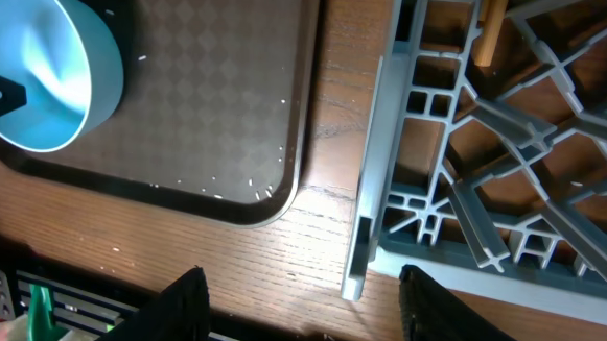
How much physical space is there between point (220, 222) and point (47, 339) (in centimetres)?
25.5

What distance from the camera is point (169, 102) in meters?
0.254

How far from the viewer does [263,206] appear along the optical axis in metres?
0.260

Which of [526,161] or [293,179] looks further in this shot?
[293,179]

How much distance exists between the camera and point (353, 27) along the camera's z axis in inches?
8.28

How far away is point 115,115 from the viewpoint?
0.270m

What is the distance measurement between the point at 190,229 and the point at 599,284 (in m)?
0.293

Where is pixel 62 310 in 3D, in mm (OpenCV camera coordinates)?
(-249, 144, 340)

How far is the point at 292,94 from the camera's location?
230mm

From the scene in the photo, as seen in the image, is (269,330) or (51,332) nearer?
(269,330)

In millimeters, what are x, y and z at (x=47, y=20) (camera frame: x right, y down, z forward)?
(-197, -116, 254)

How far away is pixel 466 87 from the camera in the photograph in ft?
0.651

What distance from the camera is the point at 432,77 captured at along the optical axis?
8.11 inches

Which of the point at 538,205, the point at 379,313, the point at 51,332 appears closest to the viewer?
the point at 538,205

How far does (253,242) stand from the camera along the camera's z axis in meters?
0.279

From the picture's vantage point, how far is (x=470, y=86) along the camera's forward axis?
0.649ft

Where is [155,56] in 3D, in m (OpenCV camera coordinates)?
(-0.109, -0.084, 0.246)

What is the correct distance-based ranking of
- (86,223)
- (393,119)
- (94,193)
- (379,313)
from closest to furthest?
(393,119) → (379,313) → (94,193) → (86,223)

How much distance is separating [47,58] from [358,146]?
25.7 cm

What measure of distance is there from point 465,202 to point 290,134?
0.119 m

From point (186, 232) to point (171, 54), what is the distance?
0.481ft

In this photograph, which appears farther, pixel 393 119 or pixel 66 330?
pixel 66 330

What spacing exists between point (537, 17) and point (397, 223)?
145 millimetres
